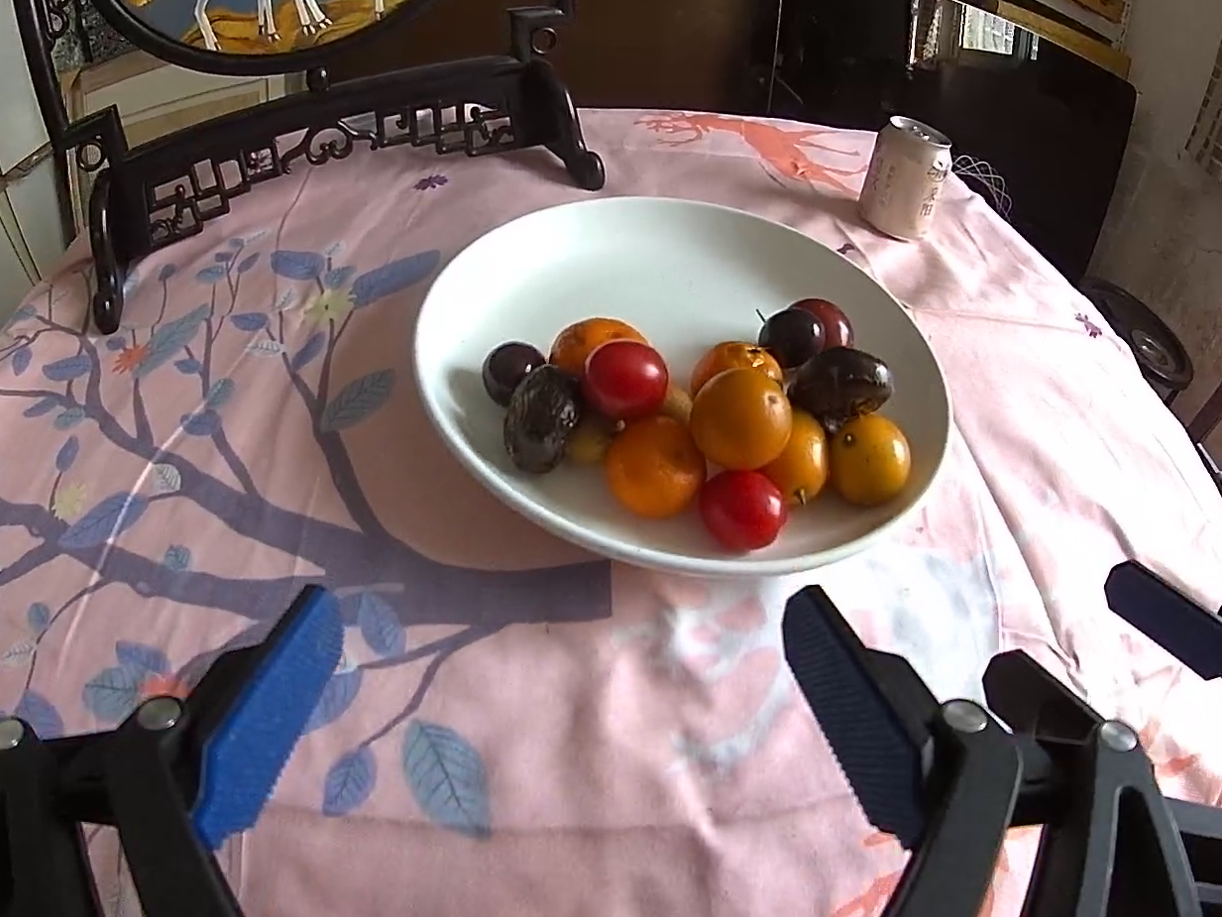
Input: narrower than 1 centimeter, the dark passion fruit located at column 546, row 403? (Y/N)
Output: N
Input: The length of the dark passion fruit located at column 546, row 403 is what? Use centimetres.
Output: approximately 4.1 centimeters
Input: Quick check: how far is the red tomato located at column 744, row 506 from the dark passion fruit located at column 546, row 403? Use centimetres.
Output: approximately 8.1 centimeters
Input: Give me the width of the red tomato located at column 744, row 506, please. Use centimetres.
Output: approximately 2.9 centimeters
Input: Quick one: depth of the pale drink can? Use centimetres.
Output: approximately 37.8 centimeters
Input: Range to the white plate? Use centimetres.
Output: approximately 35.4 centimeters
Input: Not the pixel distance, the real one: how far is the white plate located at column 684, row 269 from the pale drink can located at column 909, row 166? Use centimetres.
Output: approximately 21.8 centimeters
